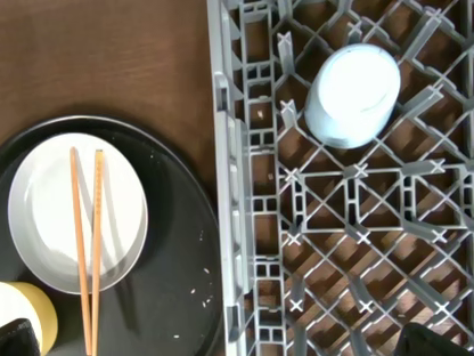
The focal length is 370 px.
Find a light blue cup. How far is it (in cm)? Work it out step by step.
Location: (354, 89)
Edge pixels: (315, 77), (390, 114)
Apparent size = sqrt((390 - 315)^2 + (114 - 77)^2) = 84 px
True size ≈ 6.1 cm
Distance from the camera = focal length * true size / apparent size = 370 * 6.1 / 84 = 26.9 cm
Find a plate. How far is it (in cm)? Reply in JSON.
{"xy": [40, 212], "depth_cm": 46.2}
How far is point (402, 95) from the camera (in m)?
0.35
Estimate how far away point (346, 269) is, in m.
0.37
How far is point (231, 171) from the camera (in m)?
0.31
